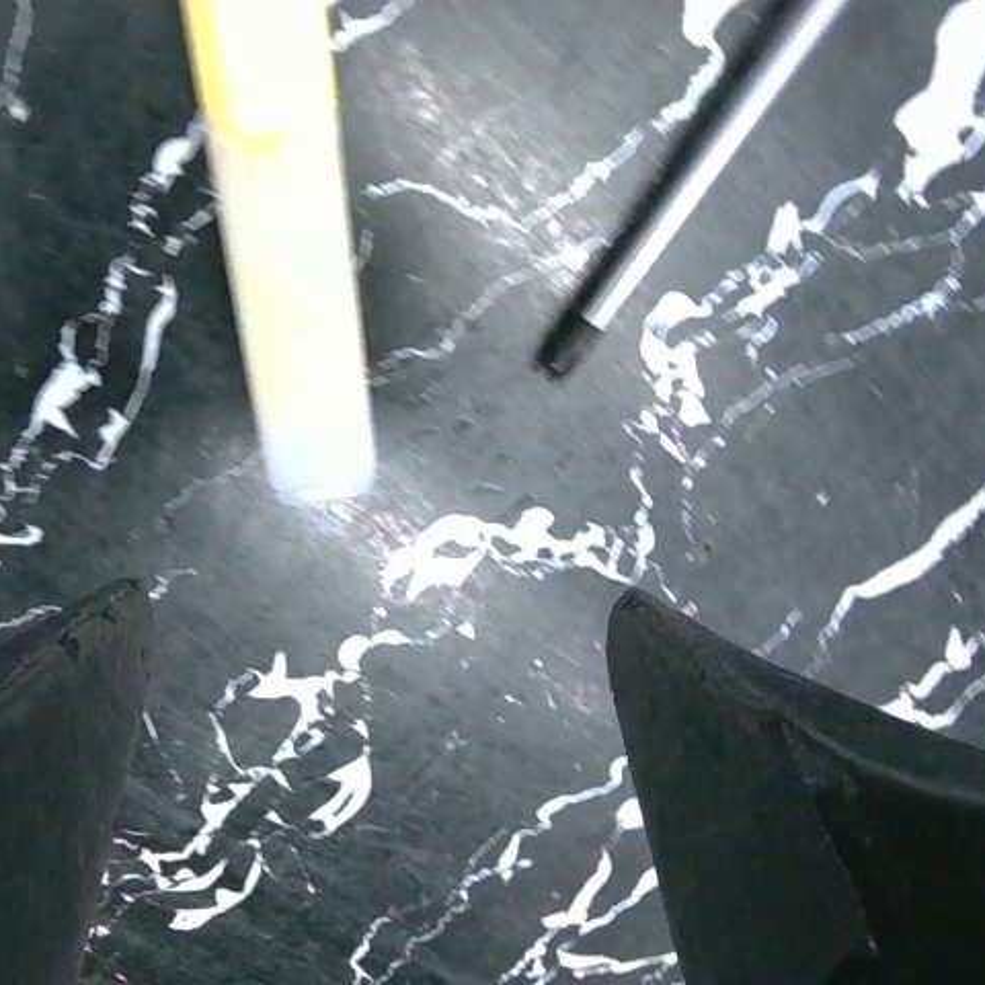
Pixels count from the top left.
- Relative to my fingertips, how far to the side is the marker at x=735, y=117? Tell me briefly.
- About 6.8 cm to the right, I think.
- Please report the left/right offset of the pale yellow handle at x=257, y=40 from the gripper. Reply in plain English.
- 2.0 cm to the left to line up with the pale yellow handle.
- What distance separates the marker at x=735, y=117 from the camera? Tell me briefly.
- Maybe 16.9 cm.
- what's the forward distance to the pale yellow handle from the fingertips along the approach axis
Tell me briefly.
- Around 7.1 cm to go.
